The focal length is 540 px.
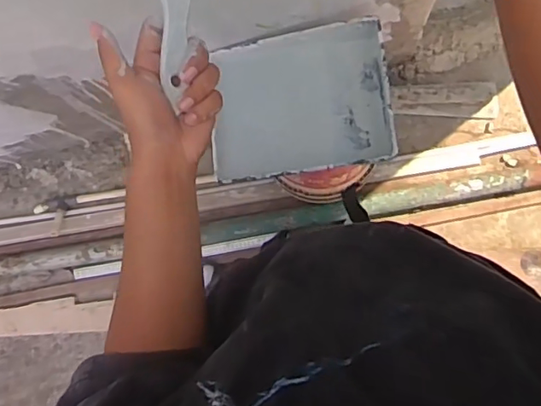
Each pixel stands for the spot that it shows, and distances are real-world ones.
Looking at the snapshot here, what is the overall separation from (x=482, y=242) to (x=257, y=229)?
655 mm

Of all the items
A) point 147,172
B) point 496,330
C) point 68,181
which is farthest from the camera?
point 68,181

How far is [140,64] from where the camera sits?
48.6cm

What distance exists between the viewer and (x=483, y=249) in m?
1.557

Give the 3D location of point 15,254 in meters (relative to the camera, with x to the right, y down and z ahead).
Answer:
(-0.777, 0.157, 1.648)

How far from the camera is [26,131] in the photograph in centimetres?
137.9

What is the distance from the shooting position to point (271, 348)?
1.168ft

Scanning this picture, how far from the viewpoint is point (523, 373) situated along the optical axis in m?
0.289

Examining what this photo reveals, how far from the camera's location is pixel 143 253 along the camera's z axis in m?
0.477

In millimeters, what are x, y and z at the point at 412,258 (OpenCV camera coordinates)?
(123, 48, 468)

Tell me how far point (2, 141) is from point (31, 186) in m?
0.288

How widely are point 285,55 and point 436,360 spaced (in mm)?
889

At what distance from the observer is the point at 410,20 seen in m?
1.276

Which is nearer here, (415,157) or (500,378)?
(500,378)

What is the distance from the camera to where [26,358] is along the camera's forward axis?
166.3cm

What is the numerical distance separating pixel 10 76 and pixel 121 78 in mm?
727

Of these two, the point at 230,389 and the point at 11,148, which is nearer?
the point at 230,389

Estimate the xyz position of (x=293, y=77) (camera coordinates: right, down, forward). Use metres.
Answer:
(0.048, -0.258, 1.109)

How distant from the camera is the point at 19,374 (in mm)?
1678

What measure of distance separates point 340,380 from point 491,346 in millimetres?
89

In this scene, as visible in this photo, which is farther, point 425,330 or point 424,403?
point 425,330

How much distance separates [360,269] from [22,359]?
1.531 meters

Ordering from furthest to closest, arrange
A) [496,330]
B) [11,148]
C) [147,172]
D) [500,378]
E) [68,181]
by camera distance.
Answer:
[68,181] → [11,148] → [147,172] → [496,330] → [500,378]
